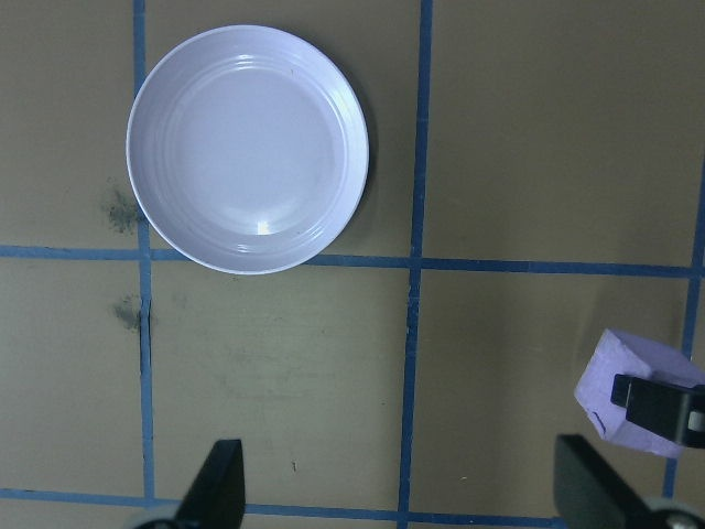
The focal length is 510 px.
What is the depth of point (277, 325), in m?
0.454
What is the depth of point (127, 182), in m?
0.444
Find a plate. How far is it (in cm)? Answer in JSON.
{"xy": [248, 149], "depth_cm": 43.3}
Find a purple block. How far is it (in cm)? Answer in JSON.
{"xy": [602, 380], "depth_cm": 37.9}
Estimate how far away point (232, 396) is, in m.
0.464
